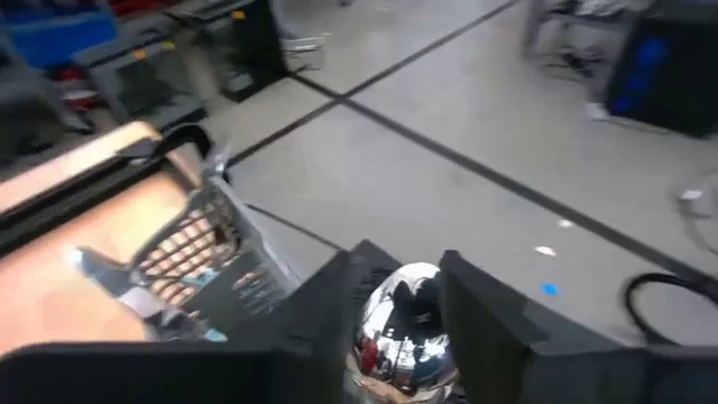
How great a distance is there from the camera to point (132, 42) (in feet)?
6.103

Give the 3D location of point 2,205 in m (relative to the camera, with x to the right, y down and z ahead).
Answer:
(-0.532, 0.003, 0.534)

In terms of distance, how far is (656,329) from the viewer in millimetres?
1050

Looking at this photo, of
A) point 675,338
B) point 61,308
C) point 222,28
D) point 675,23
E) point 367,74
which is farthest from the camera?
point 367,74

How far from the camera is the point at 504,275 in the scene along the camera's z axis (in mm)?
1285

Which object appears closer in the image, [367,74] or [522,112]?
[522,112]

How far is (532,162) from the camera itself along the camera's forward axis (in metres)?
1.677

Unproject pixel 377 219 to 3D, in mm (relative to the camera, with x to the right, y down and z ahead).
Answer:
(71, 65, 1541)

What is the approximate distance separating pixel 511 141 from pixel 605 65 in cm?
92.5

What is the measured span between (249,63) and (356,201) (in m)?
1.306

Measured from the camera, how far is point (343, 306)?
0.280 feet

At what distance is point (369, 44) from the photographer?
2.793 m

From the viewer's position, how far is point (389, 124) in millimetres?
2025

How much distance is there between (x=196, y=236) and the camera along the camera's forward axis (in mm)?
291

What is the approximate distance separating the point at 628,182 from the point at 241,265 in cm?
174.6

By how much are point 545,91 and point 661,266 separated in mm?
1193

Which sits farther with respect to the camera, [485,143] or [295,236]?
[485,143]
